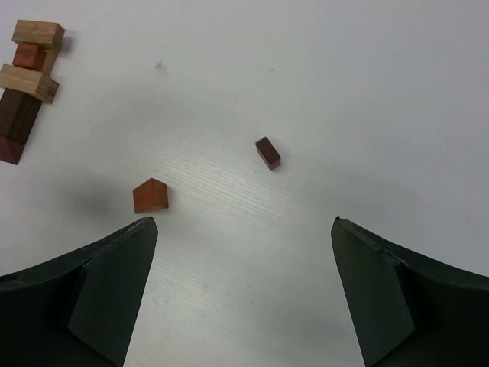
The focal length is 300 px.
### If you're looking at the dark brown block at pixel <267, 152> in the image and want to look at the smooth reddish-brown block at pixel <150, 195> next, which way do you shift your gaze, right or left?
left

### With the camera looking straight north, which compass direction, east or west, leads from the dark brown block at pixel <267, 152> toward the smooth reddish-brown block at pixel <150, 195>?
west

